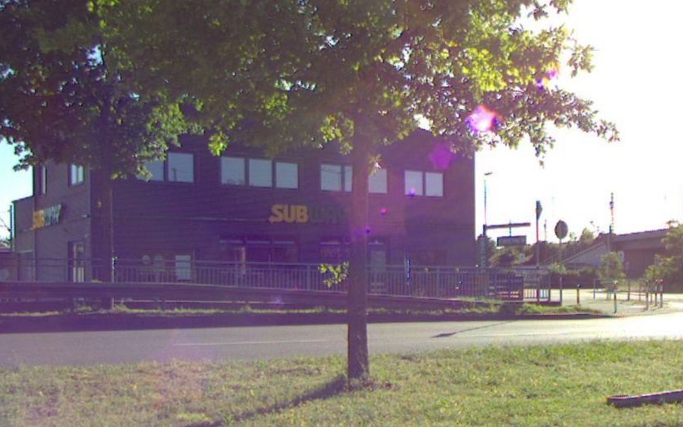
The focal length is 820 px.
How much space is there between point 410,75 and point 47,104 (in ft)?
32.2

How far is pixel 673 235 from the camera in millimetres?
73713

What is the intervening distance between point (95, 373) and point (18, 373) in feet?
2.60

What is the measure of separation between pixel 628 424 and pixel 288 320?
1124 centimetres

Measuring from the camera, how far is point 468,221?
1490 inches

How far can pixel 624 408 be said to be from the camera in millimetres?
7494

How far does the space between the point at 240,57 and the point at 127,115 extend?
12393 mm

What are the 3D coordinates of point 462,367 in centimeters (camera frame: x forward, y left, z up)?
(1024, -151, -186)

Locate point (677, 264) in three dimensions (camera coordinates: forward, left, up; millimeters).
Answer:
(72382, -29294, -4310)

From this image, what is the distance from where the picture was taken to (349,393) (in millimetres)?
8032

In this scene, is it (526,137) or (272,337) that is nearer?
(526,137)

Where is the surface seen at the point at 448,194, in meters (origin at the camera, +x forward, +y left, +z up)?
(37.43, -4.84, 0.81)

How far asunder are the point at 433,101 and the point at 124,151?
9.48m

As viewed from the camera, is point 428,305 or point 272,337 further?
point 428,305

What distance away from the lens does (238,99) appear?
26.3 feet

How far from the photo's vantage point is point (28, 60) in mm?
16374

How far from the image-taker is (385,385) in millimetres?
8554

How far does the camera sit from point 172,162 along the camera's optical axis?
29.9 meters

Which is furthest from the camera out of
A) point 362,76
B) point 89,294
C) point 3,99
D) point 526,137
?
point 89,294

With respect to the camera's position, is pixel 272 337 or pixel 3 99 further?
pixel 3 99

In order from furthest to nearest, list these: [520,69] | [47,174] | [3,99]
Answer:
[47,174] → [3,99] → [520,69]

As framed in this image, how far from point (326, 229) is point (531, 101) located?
2459cm

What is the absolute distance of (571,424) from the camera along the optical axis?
6701mm
